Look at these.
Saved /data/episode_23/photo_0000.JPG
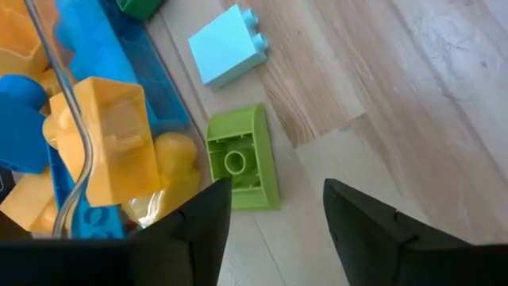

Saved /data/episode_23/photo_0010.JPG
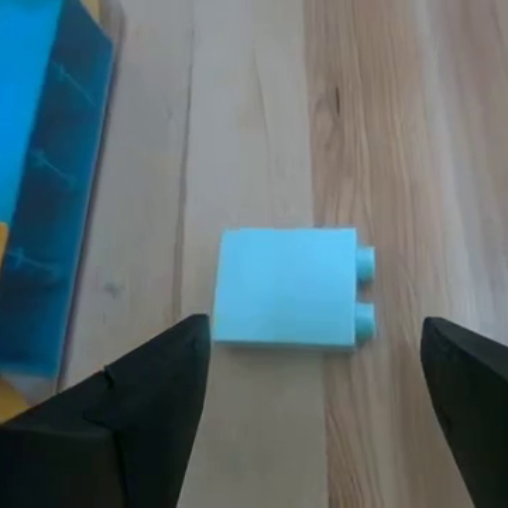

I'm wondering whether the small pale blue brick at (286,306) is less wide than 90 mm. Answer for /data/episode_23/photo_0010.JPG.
Yes
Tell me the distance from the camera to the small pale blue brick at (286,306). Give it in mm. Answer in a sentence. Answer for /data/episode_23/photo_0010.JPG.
I'd say 124 mm.
